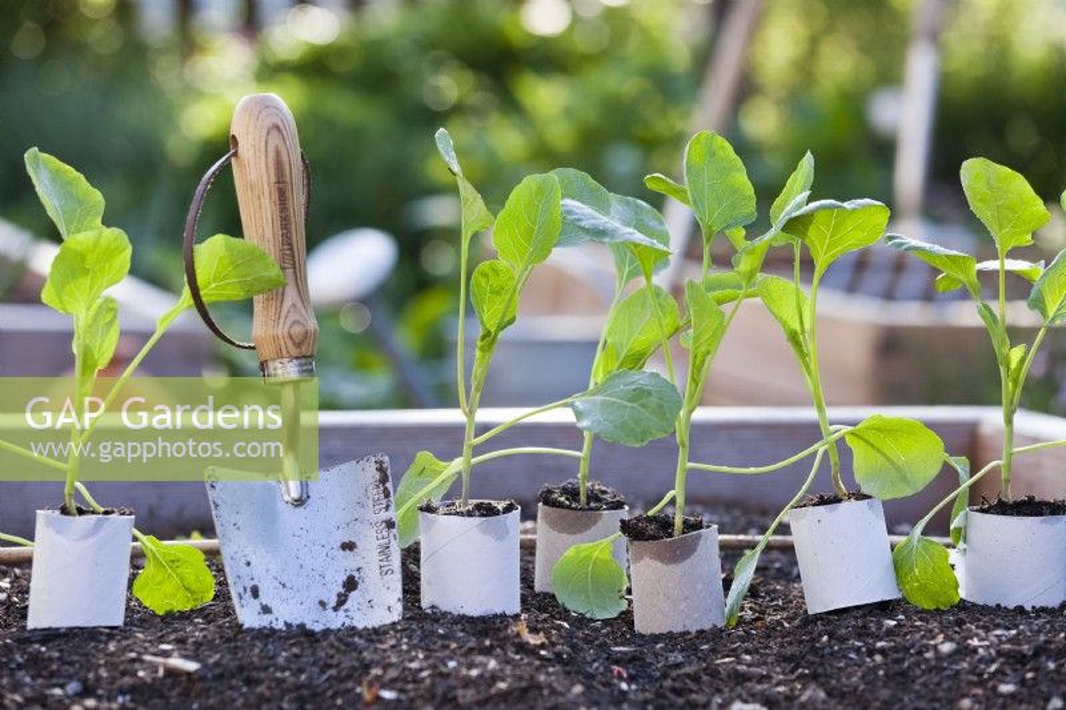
Prompt: depth from camera for the garden trowel at (295, 510)
I need it in cm. No need to be exact. Number only.
Response: 86

Prompt: I want to know how far the white cardboard tube at (79, 570) is from the camera. I need it in cm. No need to be exact. Number only.
Response: 83

Prompt: What's the straight distance from the hanging loop on handle at (192, 241) over to the cardboard tube at (844, 554) in cm? No need to be exact. Number only.
Response: 32

Prompt: Camera distance of the grey cardboard tube at (677, 582) in cm? No need to be exact. Number only.
Response: 85

Prompt: narrower than 10 centimetres, the cardboard tube at (844, 554)? Answer yes or no.
Response: yes

Prompt: How long is the seedling at (792, 308) in reality in cm? No need to be exact. Number only.
Response: 21

Prompt: Can the hand, opened 4 centimetres, get around the garden trowel at (295, 510)? Answer yes or no.
Response: no

Prompt: Do you know how wide the hanging loop on handle at (192, 241) is in cm? No need to be exact. Number only.
Response: 5

